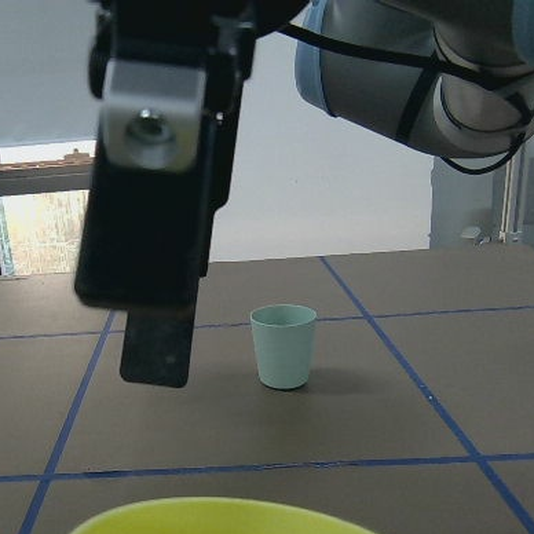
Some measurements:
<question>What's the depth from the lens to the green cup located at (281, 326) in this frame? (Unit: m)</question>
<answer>0.719</answer>
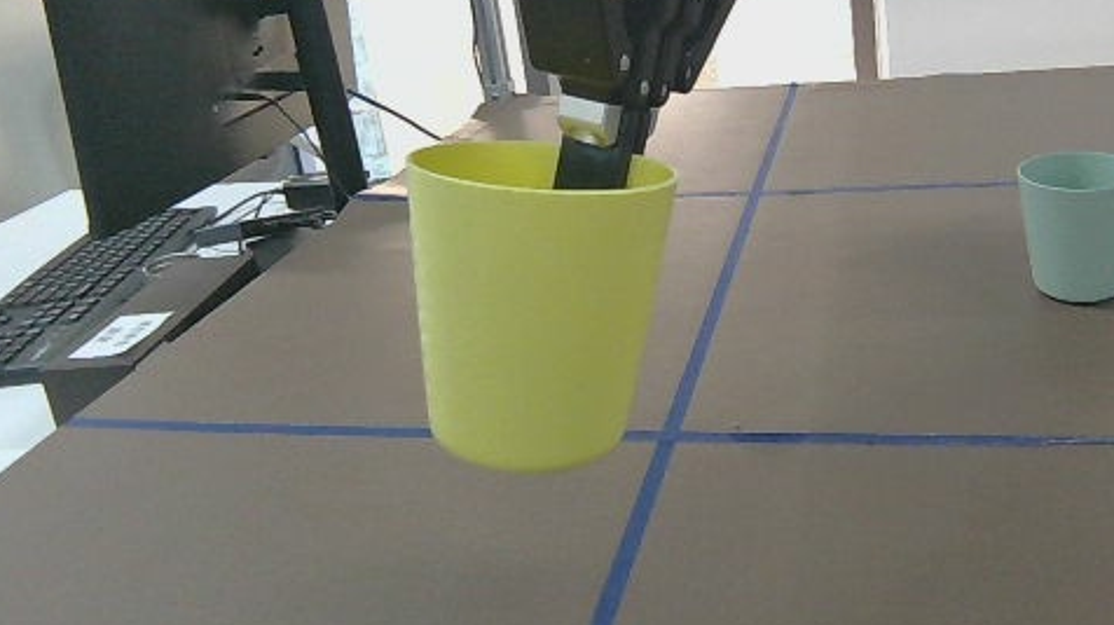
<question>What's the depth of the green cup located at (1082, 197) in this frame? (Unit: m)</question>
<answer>0.690</answer>
